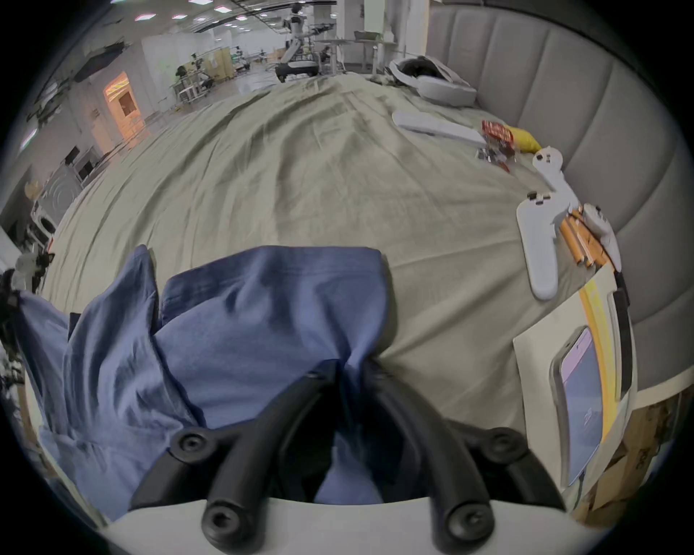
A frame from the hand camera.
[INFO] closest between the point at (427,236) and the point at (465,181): The point at (427,236)
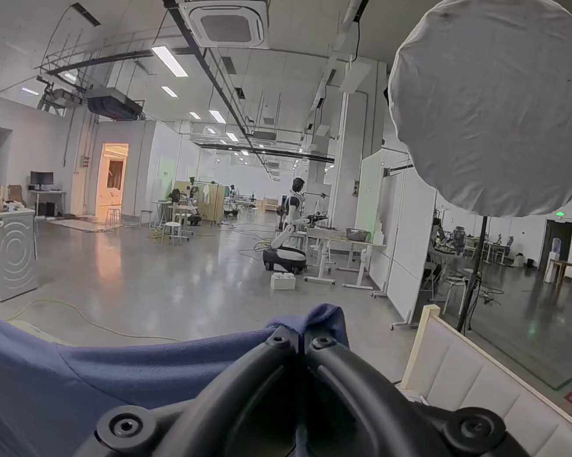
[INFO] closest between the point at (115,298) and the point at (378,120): The point at (115,298)
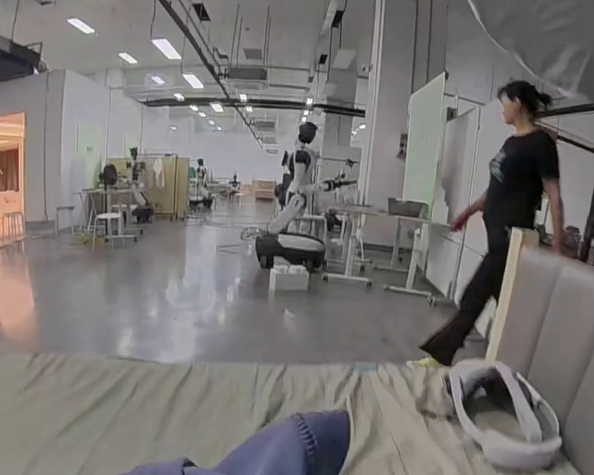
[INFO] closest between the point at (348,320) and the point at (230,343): The point at (230,343)
